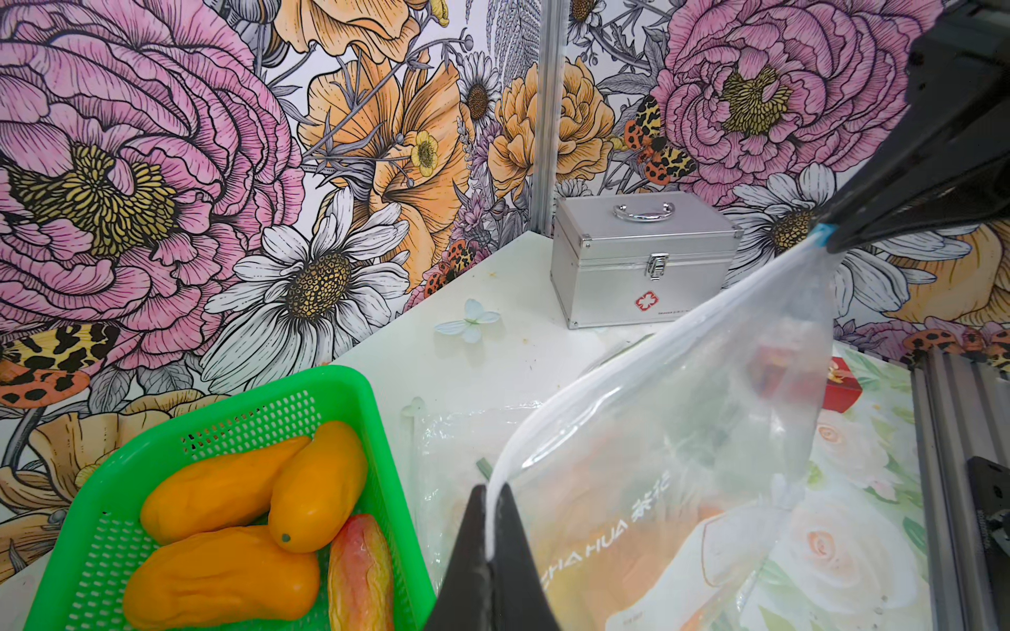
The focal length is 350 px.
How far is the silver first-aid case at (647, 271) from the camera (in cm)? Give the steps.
Actual size ≈ 20.9 cm
Endpoints: (643, 194), (650, 322)
Apparent size = √((650 − 643)² + (322 − 194)²) = 128 px
Distance from the camera = focal length × actual size ÷ apparent size = 350 × 20.9 ÷ 128 = 57.1 cm
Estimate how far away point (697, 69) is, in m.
0.59
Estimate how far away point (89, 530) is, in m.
0.30
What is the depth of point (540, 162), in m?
0.84
